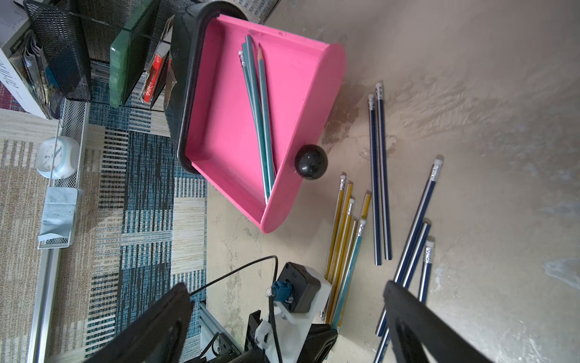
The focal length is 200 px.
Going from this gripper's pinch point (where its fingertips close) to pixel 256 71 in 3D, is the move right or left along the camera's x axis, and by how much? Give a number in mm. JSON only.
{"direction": "left", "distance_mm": 35}

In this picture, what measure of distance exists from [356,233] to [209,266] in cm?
60.5

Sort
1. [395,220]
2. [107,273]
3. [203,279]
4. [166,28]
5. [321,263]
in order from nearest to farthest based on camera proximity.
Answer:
[395,220]
[321,263]
[166,28]
[107,273]
[203,279]

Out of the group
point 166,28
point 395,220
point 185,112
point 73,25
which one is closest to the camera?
point 395,220

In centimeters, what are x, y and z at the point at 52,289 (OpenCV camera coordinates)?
(-61.6, 27.0, 53.4)

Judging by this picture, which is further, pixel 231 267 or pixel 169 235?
pixel 169 235

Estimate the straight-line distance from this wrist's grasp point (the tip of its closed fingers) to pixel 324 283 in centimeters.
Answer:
11.0

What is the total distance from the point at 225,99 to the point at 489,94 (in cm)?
27.8

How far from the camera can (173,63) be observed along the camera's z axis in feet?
1.05

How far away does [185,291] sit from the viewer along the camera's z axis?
0.09 metres

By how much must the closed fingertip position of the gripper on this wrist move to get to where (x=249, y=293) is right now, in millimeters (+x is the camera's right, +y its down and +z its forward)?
(-88, 196, 380)

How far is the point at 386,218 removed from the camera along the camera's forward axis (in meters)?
0.23

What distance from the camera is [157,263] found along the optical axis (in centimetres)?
70.5

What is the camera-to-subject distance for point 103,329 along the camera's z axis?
604 mm

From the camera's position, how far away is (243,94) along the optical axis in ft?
0.85

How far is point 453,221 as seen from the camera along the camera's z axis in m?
0.19

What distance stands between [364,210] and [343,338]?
163mm

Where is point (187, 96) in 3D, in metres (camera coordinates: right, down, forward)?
(-0.119, -0.093, 0.245)

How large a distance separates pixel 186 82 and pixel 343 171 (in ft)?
0.73

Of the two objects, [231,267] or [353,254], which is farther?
[231,267]

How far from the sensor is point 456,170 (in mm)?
186

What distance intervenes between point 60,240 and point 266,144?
24.21 inches

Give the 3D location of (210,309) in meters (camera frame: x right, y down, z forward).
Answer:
(-0.255, 0.405, 0.681)

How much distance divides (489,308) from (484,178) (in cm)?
9.8

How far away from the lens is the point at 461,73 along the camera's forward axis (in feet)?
0.61

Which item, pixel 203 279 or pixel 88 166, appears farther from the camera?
pixel 203 279

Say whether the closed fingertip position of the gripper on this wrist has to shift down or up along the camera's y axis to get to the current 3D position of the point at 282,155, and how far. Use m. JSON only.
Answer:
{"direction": "up", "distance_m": 0.076}
